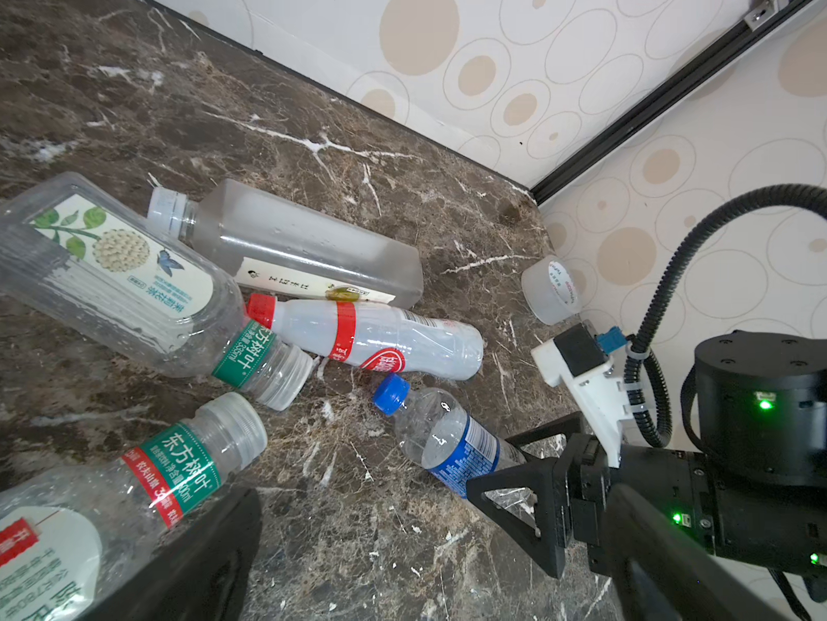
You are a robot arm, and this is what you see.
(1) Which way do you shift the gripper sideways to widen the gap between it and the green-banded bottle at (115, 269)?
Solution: right
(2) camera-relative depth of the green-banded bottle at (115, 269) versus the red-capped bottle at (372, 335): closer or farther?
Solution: closer
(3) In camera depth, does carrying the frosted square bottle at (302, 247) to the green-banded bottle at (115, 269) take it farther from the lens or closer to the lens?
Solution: closer
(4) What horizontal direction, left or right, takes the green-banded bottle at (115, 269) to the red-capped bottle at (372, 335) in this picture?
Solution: right
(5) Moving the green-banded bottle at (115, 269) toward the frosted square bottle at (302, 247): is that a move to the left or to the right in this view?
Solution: right
